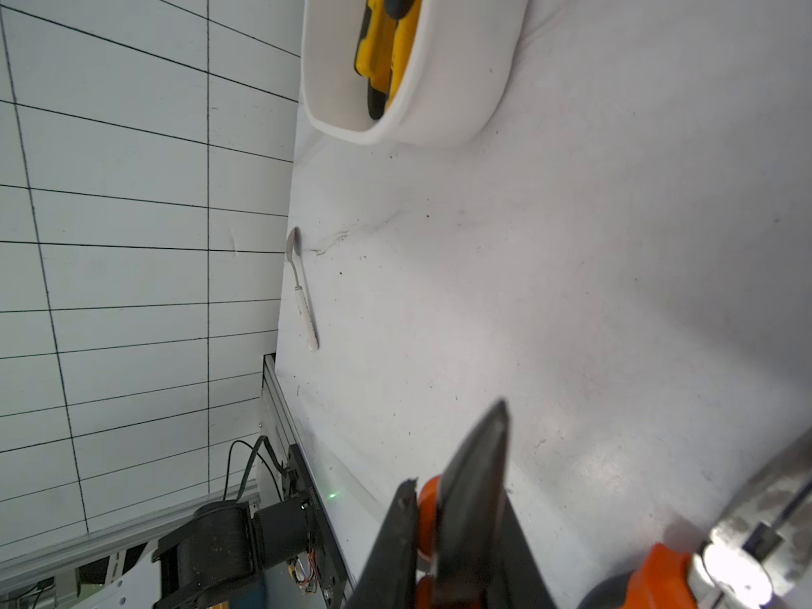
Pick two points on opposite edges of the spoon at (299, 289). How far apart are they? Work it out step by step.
True span ≈ 16.3 cm
Edges: (290, 231), (310, 350)
Apparent span = √((310 - 290)² + (350 - 231)²) = 121 px
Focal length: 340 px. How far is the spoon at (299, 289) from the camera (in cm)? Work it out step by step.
Depth = focal length × true span / apparent span = 340 × 16.3 / 121 = 45.8 cm
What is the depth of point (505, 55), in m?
0.17
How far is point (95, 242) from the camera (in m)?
0.44
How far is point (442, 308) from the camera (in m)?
0.23
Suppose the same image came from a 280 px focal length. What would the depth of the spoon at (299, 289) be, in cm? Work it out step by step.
Depth = focal length × true span / apparent span = 280 × 16.3 / 121 = 37.7 cm
